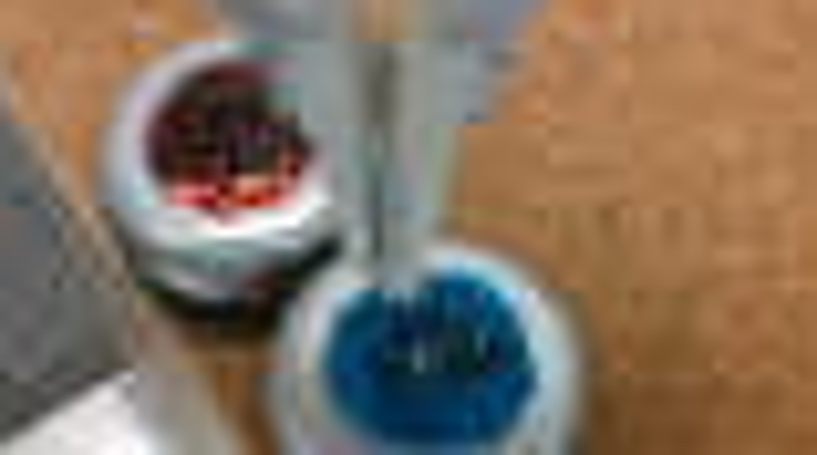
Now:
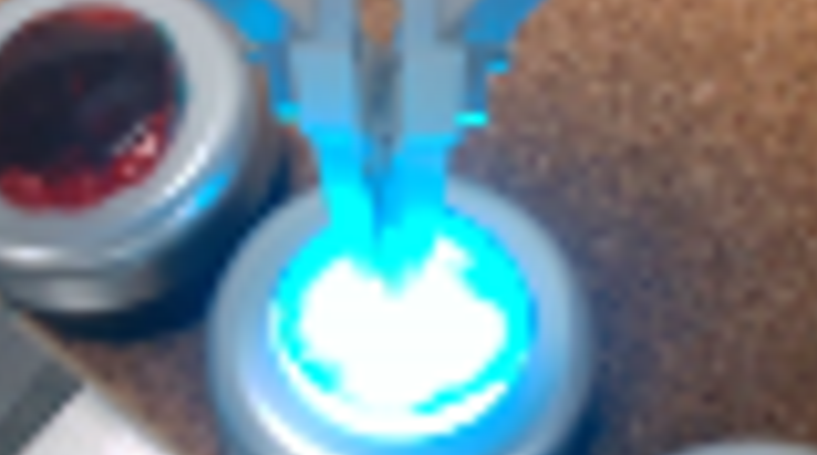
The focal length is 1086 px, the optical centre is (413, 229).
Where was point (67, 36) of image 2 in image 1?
[242, 79]
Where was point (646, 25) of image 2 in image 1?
[701, 186]
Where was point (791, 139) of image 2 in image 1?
[796, 310]
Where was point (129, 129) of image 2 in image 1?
[271, 162]
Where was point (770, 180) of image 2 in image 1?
[771, 339]
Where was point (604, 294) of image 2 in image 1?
[610, 395]
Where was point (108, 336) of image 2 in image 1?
[202, 321]
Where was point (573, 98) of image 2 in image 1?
[626, 229]
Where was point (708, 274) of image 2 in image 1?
[700, 401]
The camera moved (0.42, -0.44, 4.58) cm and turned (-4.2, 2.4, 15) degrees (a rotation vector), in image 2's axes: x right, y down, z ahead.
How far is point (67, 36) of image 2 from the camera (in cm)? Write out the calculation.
Same point in image 1: (242, 79)
Lens distortion: small
Without the rotation = (242, 79) rotated by (4.2, -2.4, -15) degrees = (149, 53)
Parallax in x = 149 − 67 = 82 px
Pixels from centre = 149 − 413 = -264 px
Depth = (focal length × move right − pixels from centre × move ahead) / parallax = (1086 × 0.42 − (-264) × 4.58) / 82 = (456.12 − (-1209.12)) / 82 = 1665.24 / 82 = 20.3 cm
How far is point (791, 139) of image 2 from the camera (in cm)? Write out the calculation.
Same point in image 1: (796, 310)
Lens distortion: small
Without the rotation = (796, 310) rotated by (4.2, -2.4, -15) degrees = (744, 136)
Parallax in x = 744 − 791 = -47 px
Pixels from centre = 744 − 413 = 331 px
Depth = (focal length × move right − pixels from centre × move ahead) / parallax = (1086 × 0.42 − 331 × 4.58) / (-47) = (456.12 − 1515.98) / (-47) = -1059.86 / (-47) = 22.6 cm
